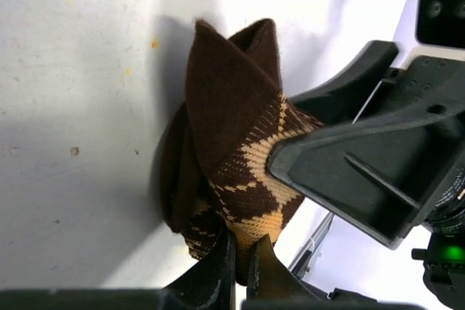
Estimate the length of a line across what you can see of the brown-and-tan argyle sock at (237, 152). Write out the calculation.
True span: about 8.1 cm
Edges: (221, 227), (268, 19)
Span in pixels = sqrt((268 - 221)^2 + (227 - 19)^2) = 213 px
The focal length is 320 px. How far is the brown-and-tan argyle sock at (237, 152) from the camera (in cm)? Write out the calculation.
Distance = focal length * true span / span in pixels = 320 * 8.1 / 213 = 12.2 cm
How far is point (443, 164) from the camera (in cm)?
15.0
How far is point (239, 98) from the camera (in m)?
0.110
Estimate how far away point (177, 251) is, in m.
0.174
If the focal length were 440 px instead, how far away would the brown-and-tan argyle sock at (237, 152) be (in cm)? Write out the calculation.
Distance = focal length * true span / span in pixels = 440 * 8.1 / 213 = 16.7 cm
